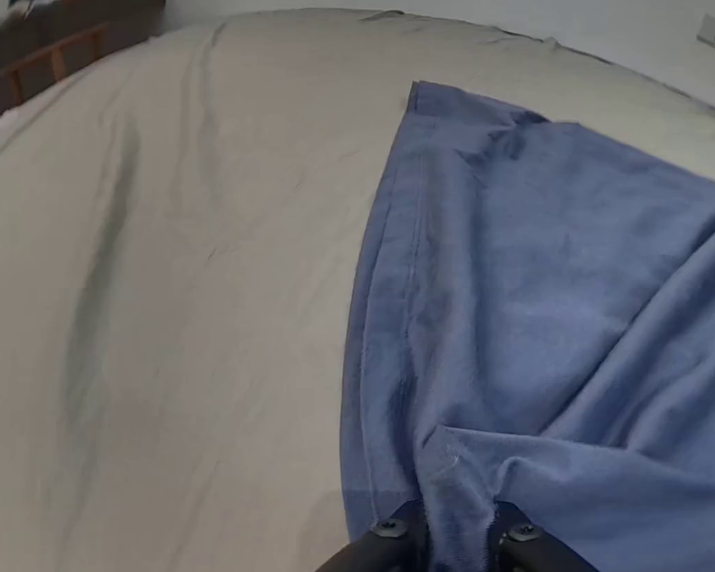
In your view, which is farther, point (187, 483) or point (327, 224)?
point (327, 224)

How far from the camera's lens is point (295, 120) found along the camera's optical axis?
338mm

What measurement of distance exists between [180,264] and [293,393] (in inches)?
4.00

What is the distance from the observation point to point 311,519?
0.110m

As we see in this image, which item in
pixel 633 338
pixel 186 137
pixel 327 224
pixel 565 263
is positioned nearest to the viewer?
pixel 633 338

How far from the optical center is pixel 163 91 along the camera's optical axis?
449 mm

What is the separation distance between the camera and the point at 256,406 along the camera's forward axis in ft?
0.460

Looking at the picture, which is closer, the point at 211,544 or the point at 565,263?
the point at 211,544

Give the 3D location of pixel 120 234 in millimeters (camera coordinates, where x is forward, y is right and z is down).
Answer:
(221, -148, -35)

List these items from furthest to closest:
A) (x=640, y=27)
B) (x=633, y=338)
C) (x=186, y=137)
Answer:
1. (x=640, y=27)
2. (x=186, y=137)
3. (x=633, y=338)

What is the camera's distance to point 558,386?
0.416 ft

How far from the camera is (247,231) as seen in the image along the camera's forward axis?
21.6 cm

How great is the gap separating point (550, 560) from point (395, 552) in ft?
0.110

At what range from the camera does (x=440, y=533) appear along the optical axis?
85mm

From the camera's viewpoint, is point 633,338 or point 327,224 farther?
point 327,224

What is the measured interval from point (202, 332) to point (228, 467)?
2.47 inches

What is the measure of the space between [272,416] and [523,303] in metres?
0.113

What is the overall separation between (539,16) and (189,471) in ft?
4.489

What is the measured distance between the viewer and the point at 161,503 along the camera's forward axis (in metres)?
0.113

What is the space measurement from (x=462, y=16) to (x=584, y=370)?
1.296 m

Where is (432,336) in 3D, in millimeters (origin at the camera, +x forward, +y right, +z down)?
(150, 29, 19)

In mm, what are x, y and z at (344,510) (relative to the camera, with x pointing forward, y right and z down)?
(111, -7, 70)

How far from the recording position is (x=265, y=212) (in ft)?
0.751
